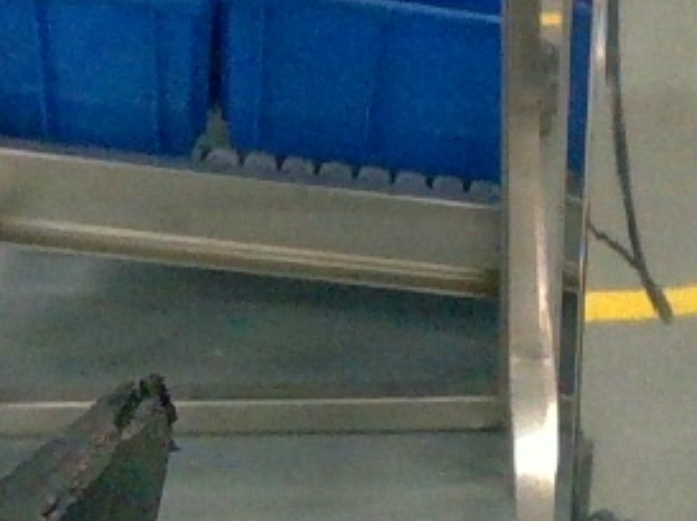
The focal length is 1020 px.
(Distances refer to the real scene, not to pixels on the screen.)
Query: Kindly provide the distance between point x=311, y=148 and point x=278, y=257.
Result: approximately 107 mm
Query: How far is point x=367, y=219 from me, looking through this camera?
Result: approximately 927 mm
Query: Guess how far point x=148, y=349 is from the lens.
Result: approximately 1199 mm
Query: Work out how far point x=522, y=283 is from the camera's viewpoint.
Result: approximately 798 mm
